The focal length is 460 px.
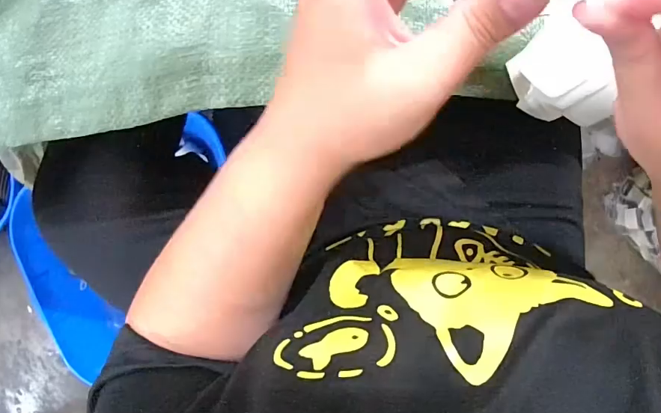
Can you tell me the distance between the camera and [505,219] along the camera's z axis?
1.332 ft

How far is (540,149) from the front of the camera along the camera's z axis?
41.5 cm

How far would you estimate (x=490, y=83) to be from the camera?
0.966ft

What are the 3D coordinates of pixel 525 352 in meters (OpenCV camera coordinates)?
(0.092, 0.068, 0.197)

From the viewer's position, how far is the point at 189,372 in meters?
0.240

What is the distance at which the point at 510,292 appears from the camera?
9.12 inches

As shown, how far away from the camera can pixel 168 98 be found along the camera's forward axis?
297 mm

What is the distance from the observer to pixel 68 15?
0.281 metres

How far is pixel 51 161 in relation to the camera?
1.627ft

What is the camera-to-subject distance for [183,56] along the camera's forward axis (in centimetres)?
28.4
